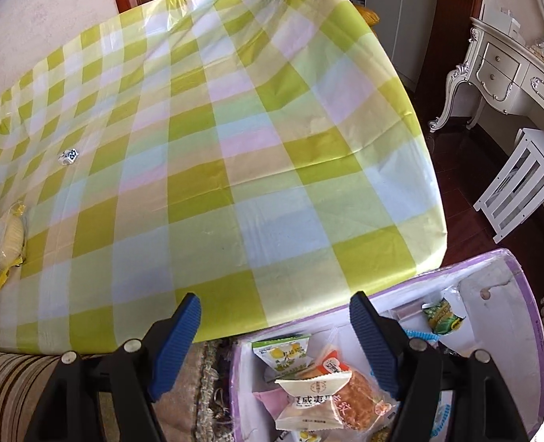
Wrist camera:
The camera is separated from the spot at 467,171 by 39 inches.
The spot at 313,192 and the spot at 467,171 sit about 52 inches from each other.
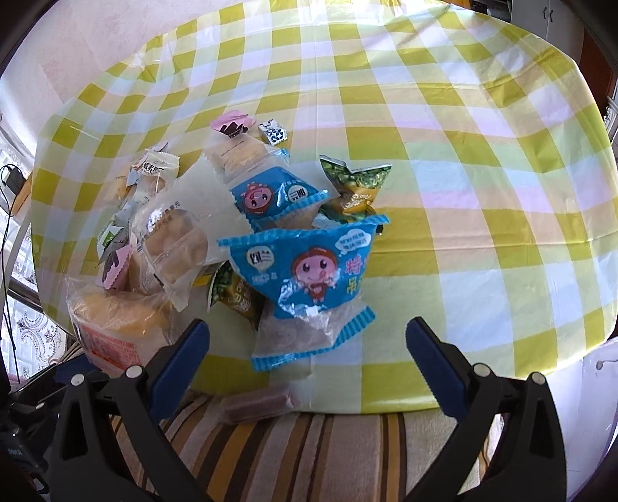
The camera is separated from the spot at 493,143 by 7 inches.
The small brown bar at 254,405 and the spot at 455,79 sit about 17 inches from each other.
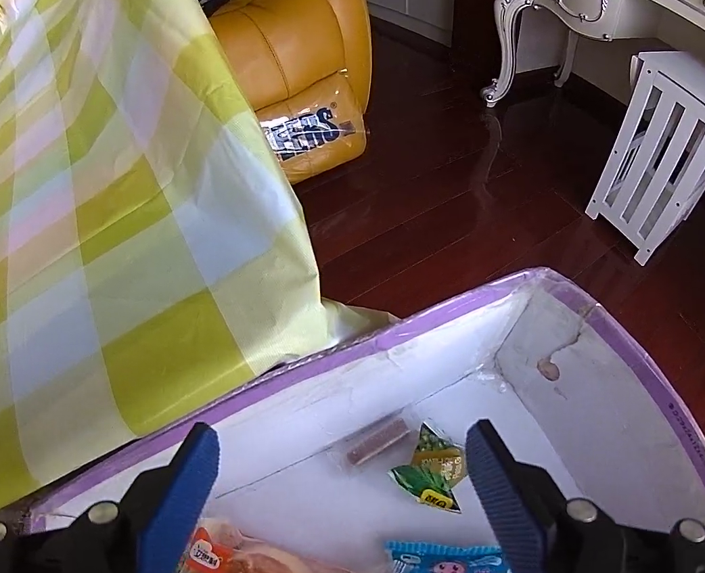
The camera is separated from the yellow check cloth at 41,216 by 8 inches.
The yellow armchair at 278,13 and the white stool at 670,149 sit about 36 inches from each other.
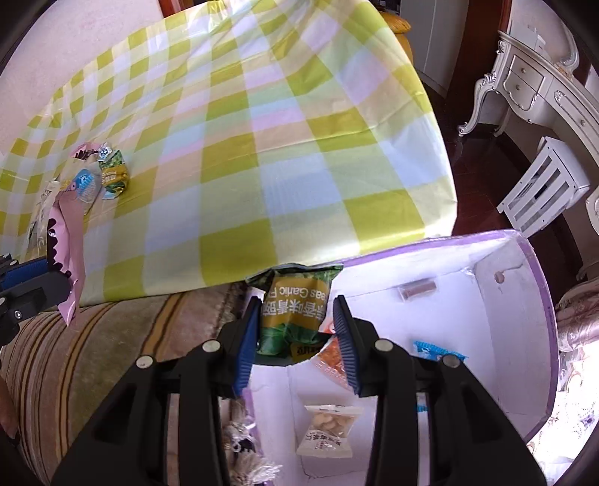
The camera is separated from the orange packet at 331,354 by 8 inches.
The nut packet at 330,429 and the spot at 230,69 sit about 21 inches from each other.
